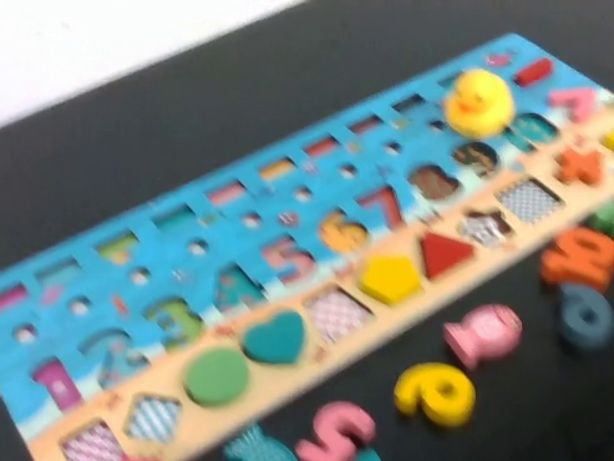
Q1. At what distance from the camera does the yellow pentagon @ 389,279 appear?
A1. 43.9cm

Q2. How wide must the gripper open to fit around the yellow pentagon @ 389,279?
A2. 3.5cm

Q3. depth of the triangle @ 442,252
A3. 45.3cm

